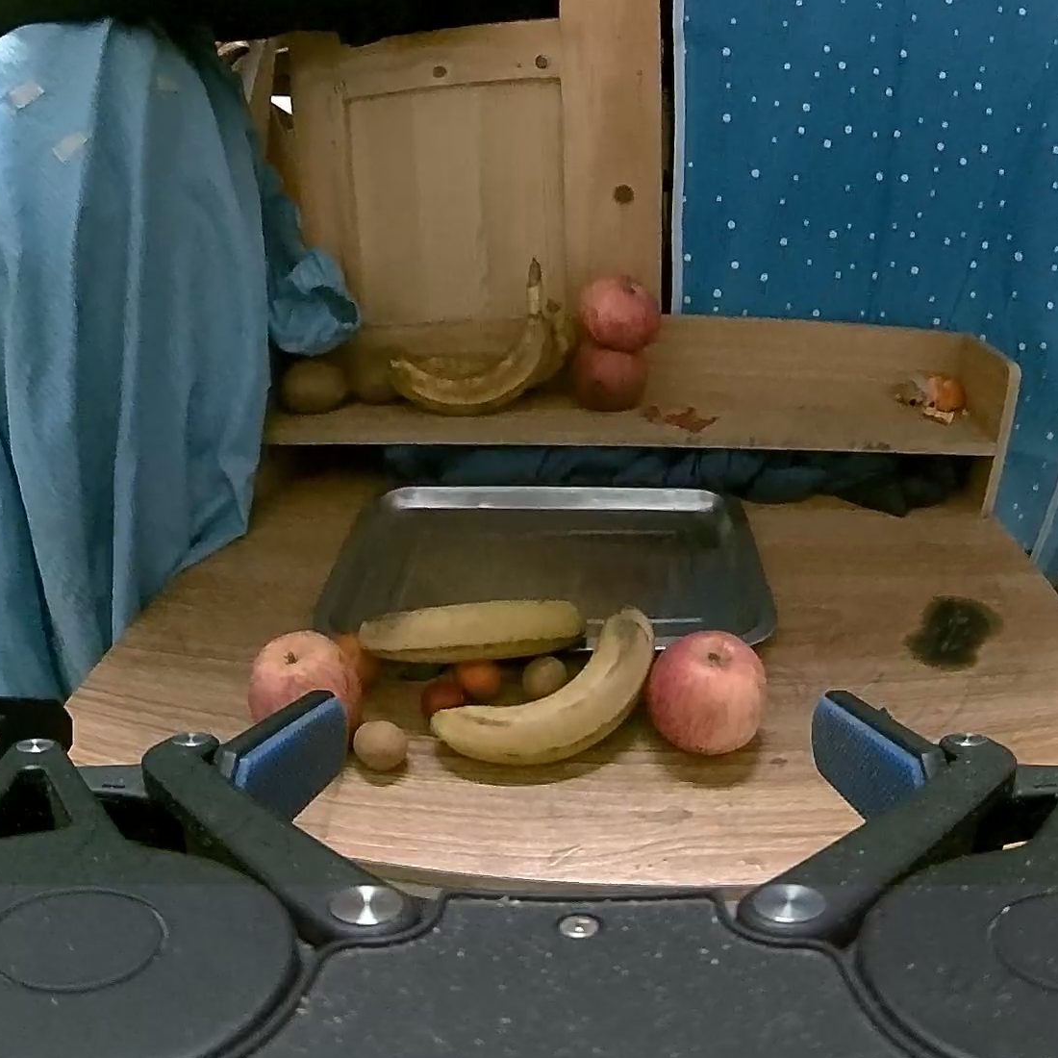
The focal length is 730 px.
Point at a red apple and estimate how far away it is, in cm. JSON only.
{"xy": [707, 688], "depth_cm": 35.0}
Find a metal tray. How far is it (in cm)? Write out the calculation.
Location: (669, 553)
Edge pixels: (336, 563), (762, 569)
Span in the image = √((762 − 336)² + (569 − 563)²) = 426 px
Actual span ≈ 30.8 cm
Depth = focal length × actual span ÷ span in the image = 730 × 30.8 ÷ 426 = 52.8 cm
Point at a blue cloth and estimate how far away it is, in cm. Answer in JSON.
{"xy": [916, 107], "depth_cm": 51.2}
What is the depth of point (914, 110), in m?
0.514
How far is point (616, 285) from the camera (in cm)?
57.4
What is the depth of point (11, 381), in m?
0.372
